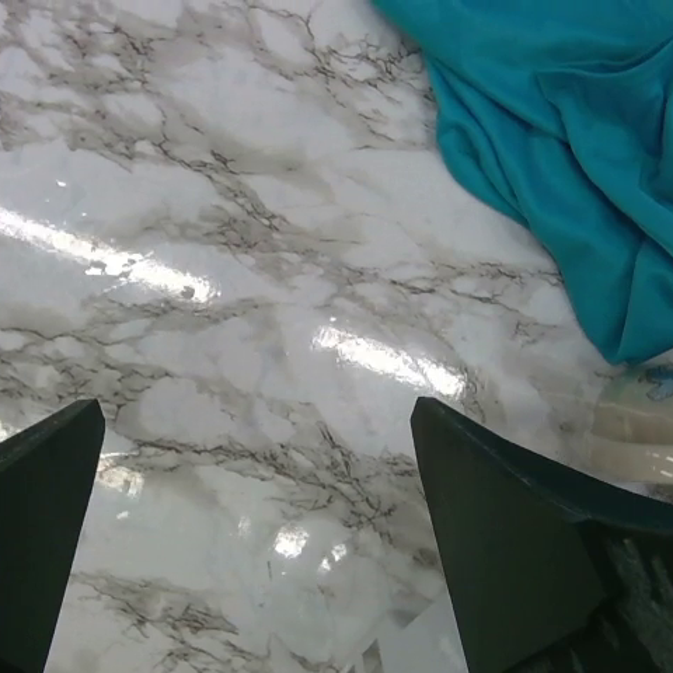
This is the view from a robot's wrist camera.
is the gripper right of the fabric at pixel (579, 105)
no
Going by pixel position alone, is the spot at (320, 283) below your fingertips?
no
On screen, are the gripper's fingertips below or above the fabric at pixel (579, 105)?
below
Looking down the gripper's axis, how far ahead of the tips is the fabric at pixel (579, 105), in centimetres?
23.7 cm
